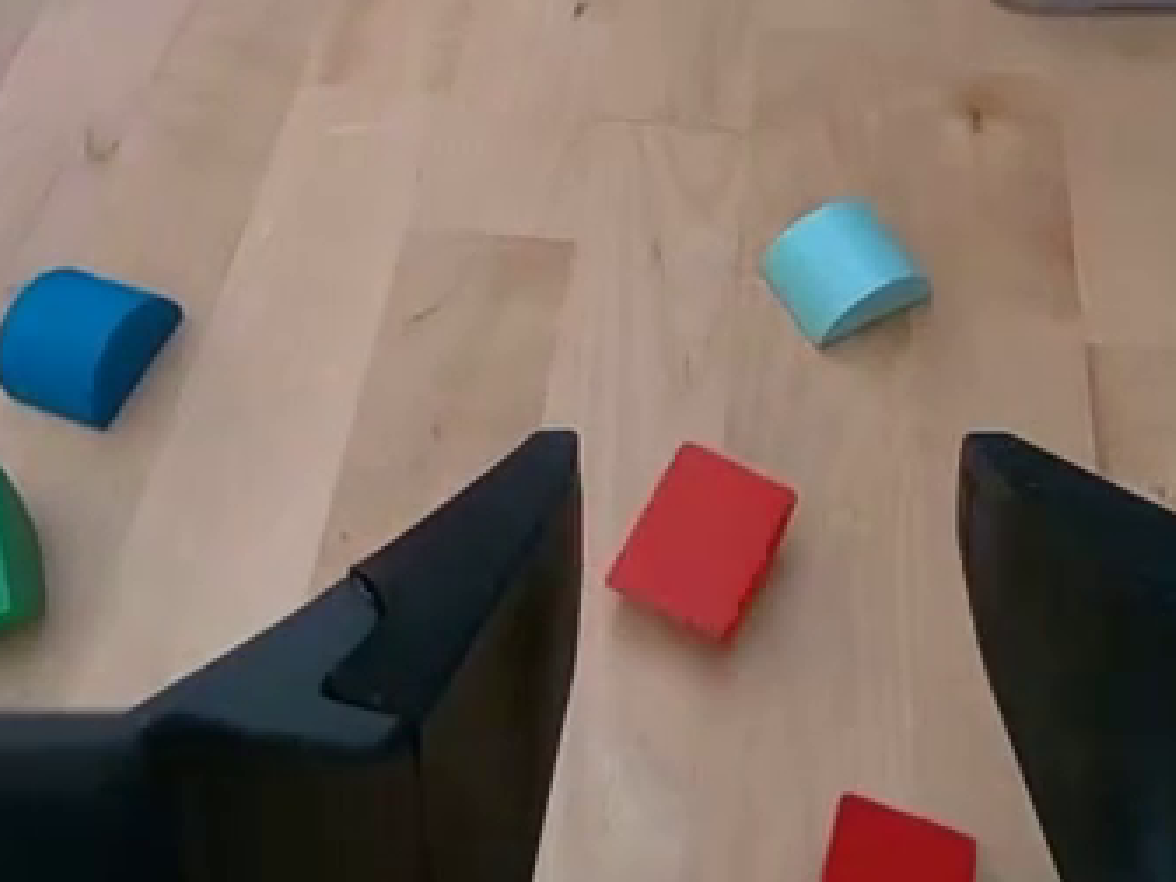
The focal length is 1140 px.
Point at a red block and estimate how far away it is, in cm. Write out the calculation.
Pixel: (698, 554)
Edges: (667, 614), (741, 467)
Size in the image = sqrt((741 - 667)**2 + (614 - 467)**2) = 165 px
True size ~ 3.7 cm
Distance from the camera = focal length * true size / size in the image = 1140 * 3.7 / 165 = 25.6 cm
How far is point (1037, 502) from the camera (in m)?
0.089
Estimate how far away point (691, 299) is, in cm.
31.0
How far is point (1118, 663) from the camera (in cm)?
7.6
